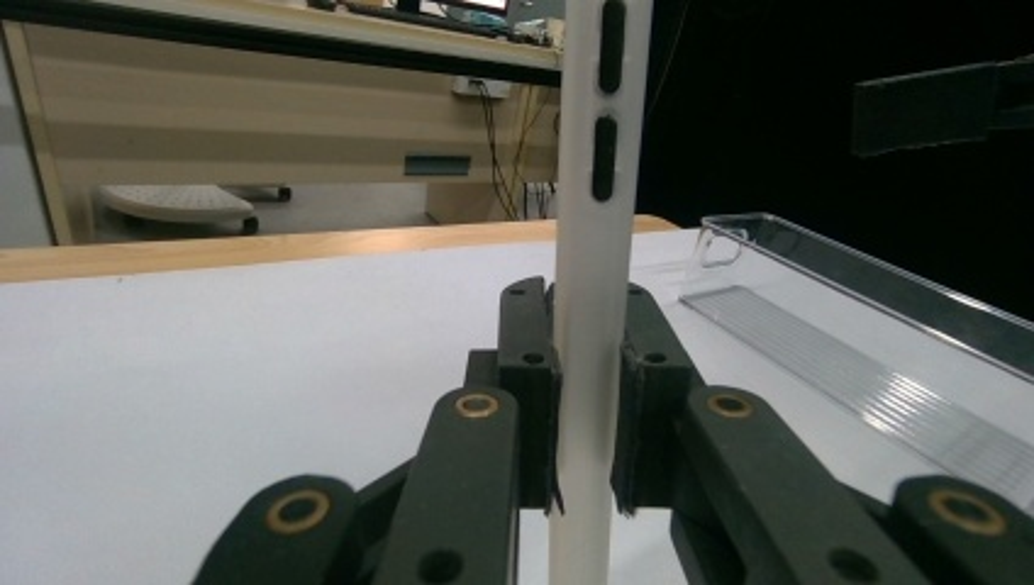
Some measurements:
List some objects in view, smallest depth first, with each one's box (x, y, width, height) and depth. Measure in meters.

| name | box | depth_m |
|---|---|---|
| clear plastic tray | [680, 214, 354, 298] | 0.329 |
| beige desk | [0, 214, 678, 69] | 0.387 |
| beige desk | [5, 0, 553, 244] | 1.109 |
| white power outlet box | [451, 76, 61, 24] | 1.480 |
| white chair base | [100, 185, 158, 49] | 1.637 |

